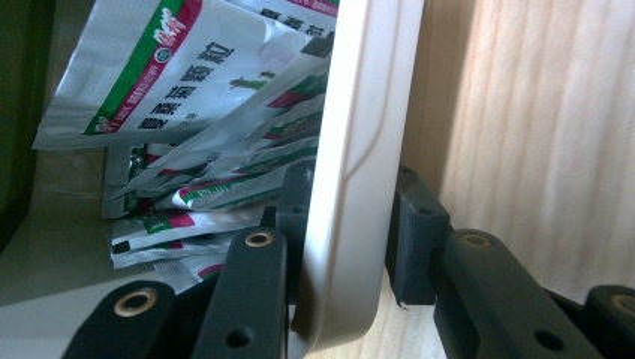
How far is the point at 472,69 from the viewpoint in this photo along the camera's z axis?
0.108 meters

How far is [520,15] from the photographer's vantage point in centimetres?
9.6

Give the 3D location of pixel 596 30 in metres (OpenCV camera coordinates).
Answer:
(0.071, -0.037, 0.081)

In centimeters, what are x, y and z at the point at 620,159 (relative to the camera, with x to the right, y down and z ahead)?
(7.2, -0.5, 7.6)

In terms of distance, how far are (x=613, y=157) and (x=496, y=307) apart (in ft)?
0.179

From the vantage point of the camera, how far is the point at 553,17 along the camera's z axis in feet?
0.293

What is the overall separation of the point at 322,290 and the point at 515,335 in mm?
40

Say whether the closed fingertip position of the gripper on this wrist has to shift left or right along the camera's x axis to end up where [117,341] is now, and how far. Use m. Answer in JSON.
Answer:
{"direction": "left", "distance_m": 0.042}

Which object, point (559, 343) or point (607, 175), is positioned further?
point (607, 175)

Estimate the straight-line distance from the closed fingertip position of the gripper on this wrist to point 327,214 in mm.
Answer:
39

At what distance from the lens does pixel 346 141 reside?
7.3cm

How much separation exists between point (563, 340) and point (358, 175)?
0.046 m

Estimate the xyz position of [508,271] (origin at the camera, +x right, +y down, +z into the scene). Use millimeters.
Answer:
(37, 18, 62)

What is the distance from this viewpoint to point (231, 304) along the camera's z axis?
5.6cm

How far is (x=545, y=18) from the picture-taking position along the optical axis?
9.1 centimetres

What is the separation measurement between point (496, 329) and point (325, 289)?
0.120 ft

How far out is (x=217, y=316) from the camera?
0.177 ft

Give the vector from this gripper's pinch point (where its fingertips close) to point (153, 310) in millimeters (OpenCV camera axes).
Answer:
(-39, 16, -56)

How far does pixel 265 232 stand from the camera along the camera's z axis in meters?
0.077

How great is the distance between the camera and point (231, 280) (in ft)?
0.202

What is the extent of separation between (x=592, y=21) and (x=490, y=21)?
2.8cm

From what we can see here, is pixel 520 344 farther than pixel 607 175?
No
